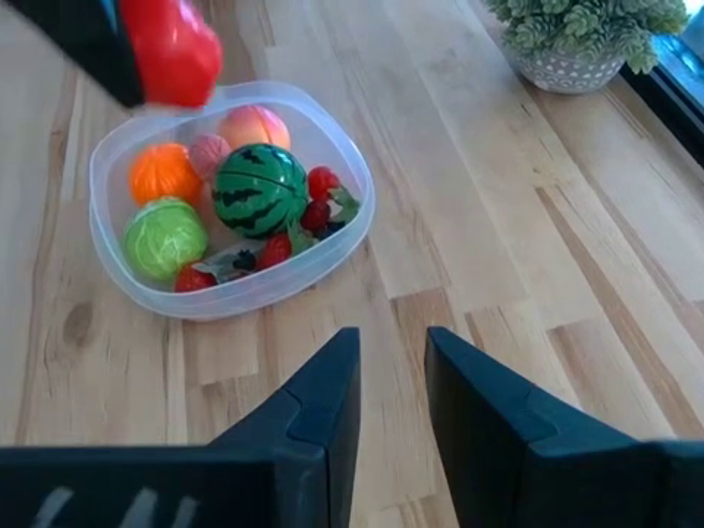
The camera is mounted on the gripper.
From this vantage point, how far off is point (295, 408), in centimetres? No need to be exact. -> About 7 cm.
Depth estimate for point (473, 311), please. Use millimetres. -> About 309 mm.
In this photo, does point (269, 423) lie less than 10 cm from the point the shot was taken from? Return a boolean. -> True
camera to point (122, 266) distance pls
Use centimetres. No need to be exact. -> About 29 cm.
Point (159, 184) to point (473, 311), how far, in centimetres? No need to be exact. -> About 22 cm.
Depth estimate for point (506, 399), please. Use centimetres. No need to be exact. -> About 7 cm.
